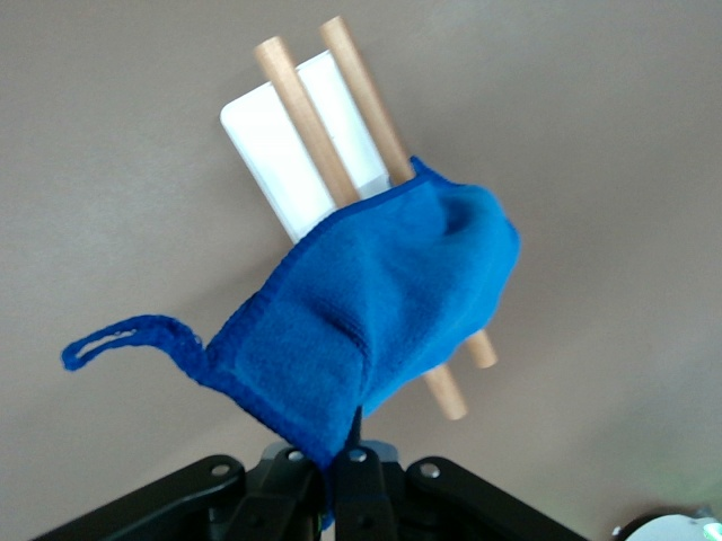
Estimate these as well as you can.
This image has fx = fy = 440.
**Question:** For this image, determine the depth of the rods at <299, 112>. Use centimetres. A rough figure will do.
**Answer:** 21 cm from the camera.

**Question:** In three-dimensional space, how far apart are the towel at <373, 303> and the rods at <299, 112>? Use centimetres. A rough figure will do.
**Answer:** Roughly 11 cm.

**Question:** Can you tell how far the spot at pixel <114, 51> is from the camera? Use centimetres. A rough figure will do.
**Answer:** 30 cm.

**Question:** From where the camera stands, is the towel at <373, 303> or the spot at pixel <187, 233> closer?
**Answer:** The towel at <373, 303>, it seems.

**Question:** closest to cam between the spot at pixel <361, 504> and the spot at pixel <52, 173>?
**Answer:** the spot at pixel <361, 504>

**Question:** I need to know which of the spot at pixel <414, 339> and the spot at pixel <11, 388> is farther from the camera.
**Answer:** The spot at pixel <11, 388> is the farther one.

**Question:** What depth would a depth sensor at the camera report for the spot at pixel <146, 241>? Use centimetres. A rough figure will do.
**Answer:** That's 34 cm.

